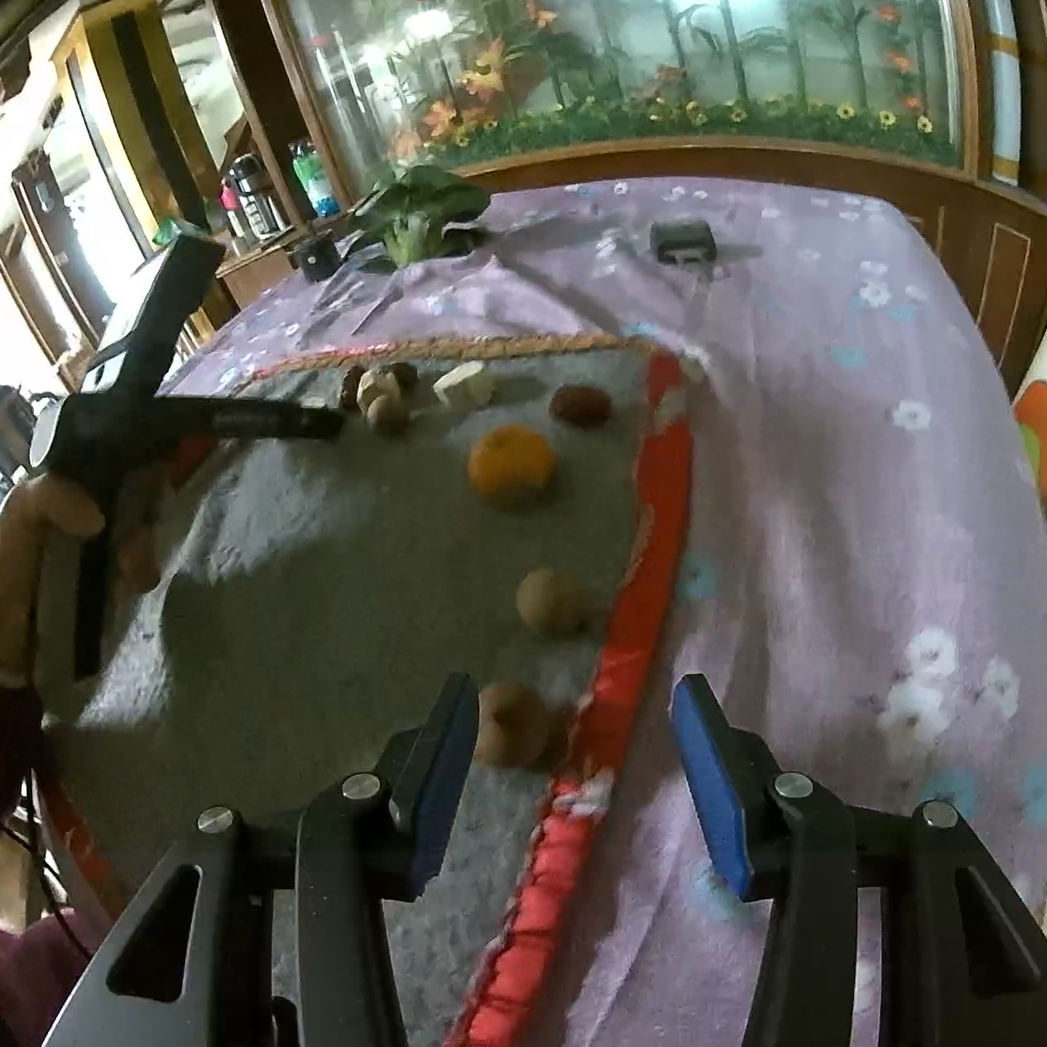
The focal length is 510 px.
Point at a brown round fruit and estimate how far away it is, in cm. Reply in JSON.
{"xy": [583, 405], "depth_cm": 21.8}
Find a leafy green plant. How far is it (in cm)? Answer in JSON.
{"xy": [413, 212], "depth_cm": 39.4}
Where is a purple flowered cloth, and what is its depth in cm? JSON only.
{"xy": [863, 604], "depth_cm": 15.0}
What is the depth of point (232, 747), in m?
0.163
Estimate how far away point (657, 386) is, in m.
0.224
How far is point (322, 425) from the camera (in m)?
0.259
